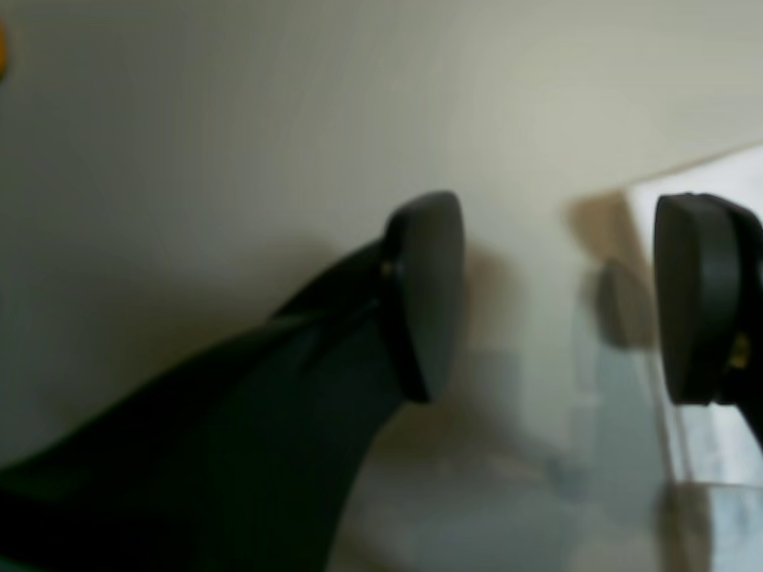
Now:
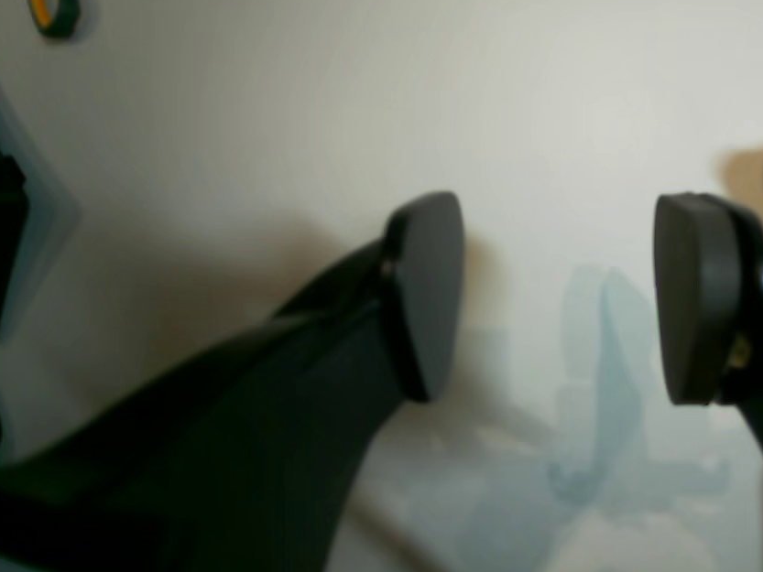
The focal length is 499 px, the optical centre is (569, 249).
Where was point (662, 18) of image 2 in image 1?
[521, 76]
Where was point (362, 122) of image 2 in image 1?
[260, 189]
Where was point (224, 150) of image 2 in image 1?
[134, 224]
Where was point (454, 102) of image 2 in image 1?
[343, 165]
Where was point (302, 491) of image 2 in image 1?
on the gripper
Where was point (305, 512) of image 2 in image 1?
on the gripper
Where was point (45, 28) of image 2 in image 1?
out of view
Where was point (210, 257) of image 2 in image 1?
[127, 330]
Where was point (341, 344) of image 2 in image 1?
on the gripper
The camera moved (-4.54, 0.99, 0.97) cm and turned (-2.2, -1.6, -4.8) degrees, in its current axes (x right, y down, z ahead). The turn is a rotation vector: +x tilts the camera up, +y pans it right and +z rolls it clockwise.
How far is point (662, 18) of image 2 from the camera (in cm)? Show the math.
Same point in image 1: (521, 76)
Lens distortion: small
Without the rotation = (521, 76) rotated by (2.2, 1.6, 4.8) degrees = (550, 52)
Disparity in x = 550 - 662 = -112 px
Pixels from centre = 550 - 569 = -19 px
Depth = (focal length × move right - pixels from centre × move ahead) / disparity = (499 × (-4.54) - (-19) × 0.97) / (-112) = (-2265.46 - (-18.43)) / (-112) = -2247.03 / (-112) = 20.1 cm
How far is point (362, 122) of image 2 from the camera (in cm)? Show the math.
Same point in image 1: (260, 189)
Lens distortion: small
Without the rotation = (260, 189) rotated by (2.2, 1.6, 4.8) degrees = (284, 146)
Disparity in x = 284 - 362 = -78 px
Pixels from centre = 284 - 569 = -285 px
Depth = (focal length × move right - pixels from centre × move ahead) / disparity = (499 × (-4.54) - (-285) × 0.97) / (-78) = (-2265.46 - (-276.45)) / (-78) = -1989.01 / (-78) = 25.5 cm
